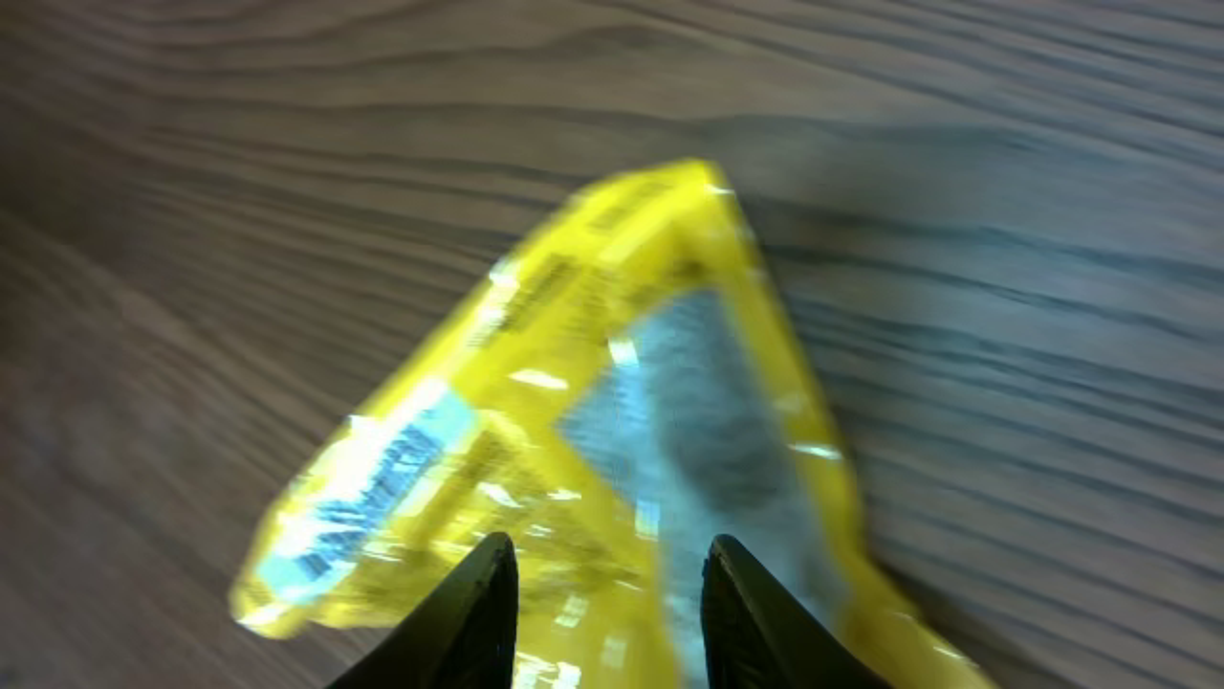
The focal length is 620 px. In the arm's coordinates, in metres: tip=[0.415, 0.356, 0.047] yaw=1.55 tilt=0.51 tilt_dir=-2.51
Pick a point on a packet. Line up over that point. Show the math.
Packet: at (601, 423)
Where the gripper would land: (671, 495)
Offset right in the picture ≈ -0.015 m
Offset up in the picture ≈ 0.016 m
Picture right, in the arm's axes = (cos(yaw), sin(yaw)) = (cos(1.55), sin(1.55)) = (0.021, 1.000)
Picture up, in the arm's axes = (-sin(yaw), cos(yaw)) = (-1.000, 0.021)
Move = offset right * picture right + offset up * picture up = -0.015 * (0.021, 1.000) + 0.016 * (-1.000, 0.021) = (-0.016, -0.015) m
Goal = tip + move = (0.415, 0.356) + (-0.016, -0.015) = (0.399, 0.341) m
Distance to move = sqrt((-0.016)^2 + (-0.015)^2) = 0.022 m
Lined up already (within 0.02 m)? 0.022 >= 0.02, so no
